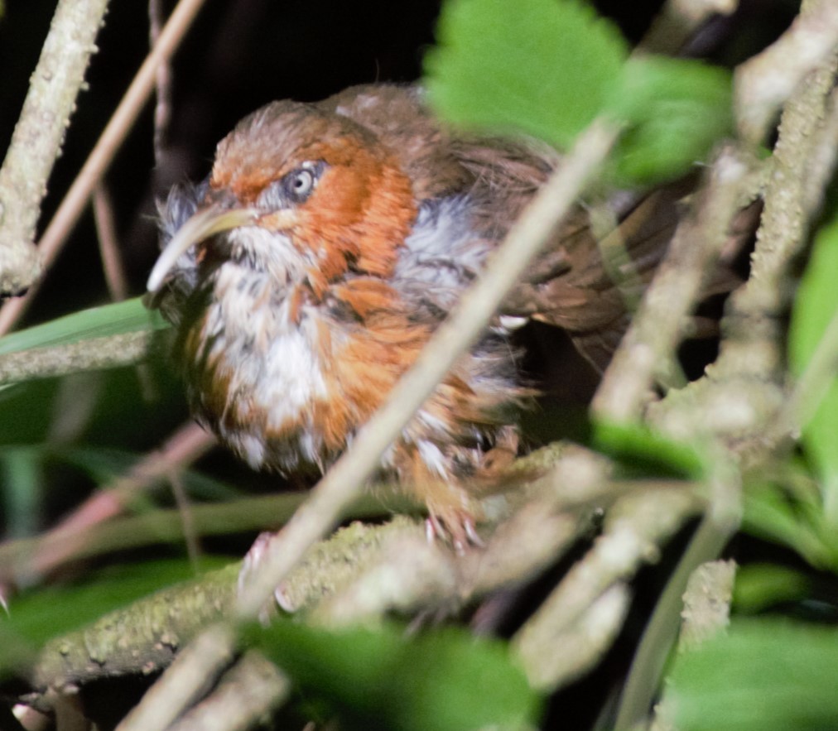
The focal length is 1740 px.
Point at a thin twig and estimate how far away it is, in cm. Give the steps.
Pixel: (674, 592)
Edges: (618, 730), (734, 466)
Apparent size = √((734 − 618)² + (730 − 466)²) = 288 px
Real size ≈ 5.6 cm
Depth = focal length × real size / apparent size = 1740 × 5.6 / 288 = 33.8 cm
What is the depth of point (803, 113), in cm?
48.2
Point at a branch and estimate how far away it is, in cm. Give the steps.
Pixel: (673, 293)
Edges: (613, 419), (739, 157)
Apparent size = √((739 − 613)² + (419 − 157)²) = 291 px
Real size ≈ 6.4 cm
Depth = focal length × real size / apparent size = 1740 × 6.4 / 291 = 38.3 cm
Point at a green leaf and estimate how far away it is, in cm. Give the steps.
Pixel: (403, 676)
Edges: (250, 637), (539, 702)
Apparent size = √((539 − 250)² + (702 − 637)²) = 296 px
Real size ≈ 5.1 cm
Depth = focal length × real size / apparent size = 1740 × 5.1 / 296 = 30.0 cm
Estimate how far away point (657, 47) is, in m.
0.32
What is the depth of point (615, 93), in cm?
30.7
